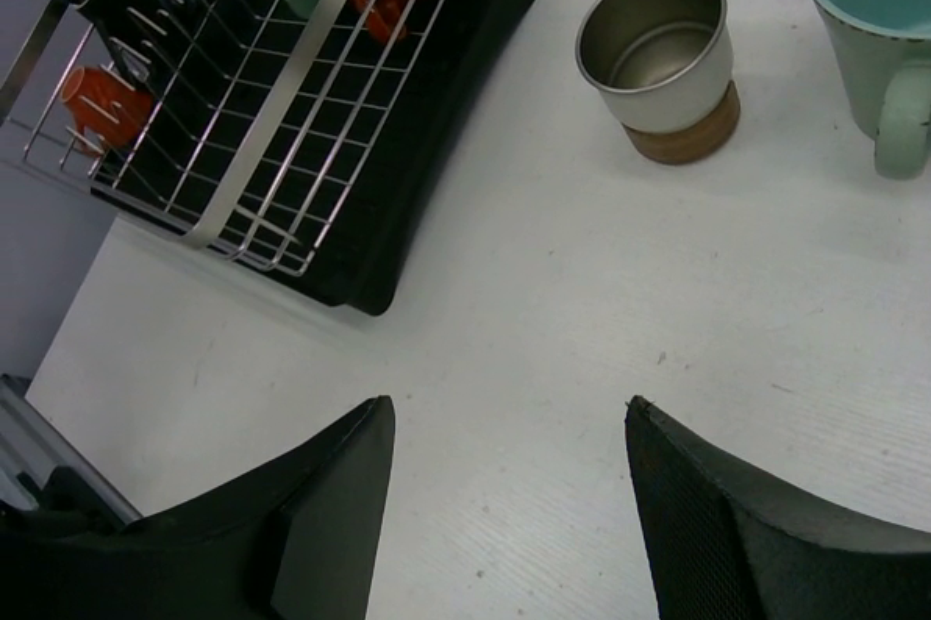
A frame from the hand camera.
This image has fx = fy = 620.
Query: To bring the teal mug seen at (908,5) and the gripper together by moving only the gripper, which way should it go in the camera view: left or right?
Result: right
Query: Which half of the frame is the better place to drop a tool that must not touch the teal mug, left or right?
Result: left
